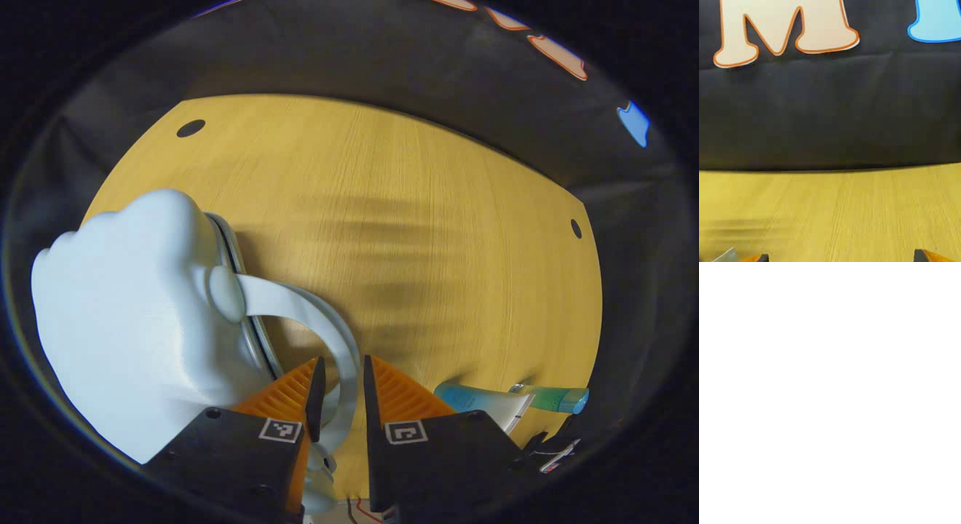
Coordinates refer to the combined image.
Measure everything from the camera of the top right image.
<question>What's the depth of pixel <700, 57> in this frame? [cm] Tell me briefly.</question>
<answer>Roughly 68.5 centimetres.</answer>
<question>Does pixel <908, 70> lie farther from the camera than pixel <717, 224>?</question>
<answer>yes</answer>
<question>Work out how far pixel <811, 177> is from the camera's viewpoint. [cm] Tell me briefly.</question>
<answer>Looks like 73.4 centimetres.</answer>
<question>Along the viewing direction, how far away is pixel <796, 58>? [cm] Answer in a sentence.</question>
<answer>I'd say 67.6 centimetres.</answer>
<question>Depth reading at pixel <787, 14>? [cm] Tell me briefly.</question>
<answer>64.7 centimetres.</answer>
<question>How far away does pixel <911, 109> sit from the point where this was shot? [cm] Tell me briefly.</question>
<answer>About 69.3 centimetres.</answer>
